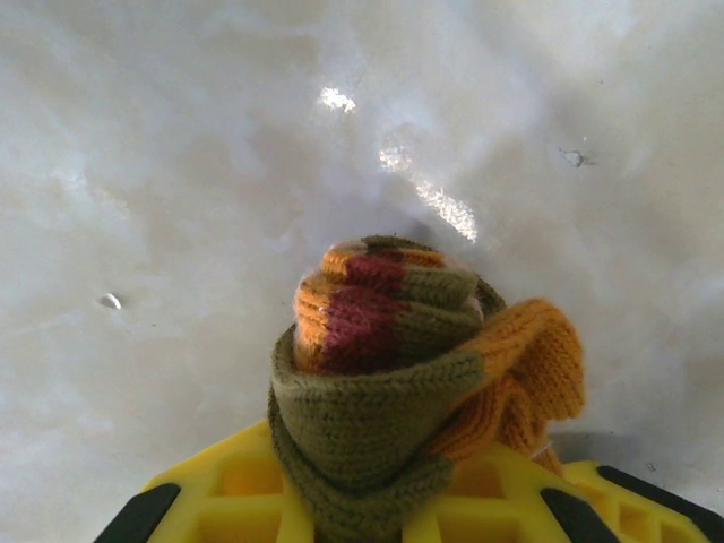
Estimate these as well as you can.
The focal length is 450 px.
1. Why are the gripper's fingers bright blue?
The gripper's fingers are not blue; they are yellow with black parts.
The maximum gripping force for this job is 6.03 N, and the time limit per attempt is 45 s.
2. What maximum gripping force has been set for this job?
6.03 N
3. Could you check if the sock at pixel column 373, row 386 is closer to the camera than 3.1 cm? Yes or no?
No.
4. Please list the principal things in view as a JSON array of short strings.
["rolled knitted item", "yellow gripper fingers with black parts", "pale mottled surface"]
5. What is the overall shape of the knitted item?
A rounded, rolled bundle
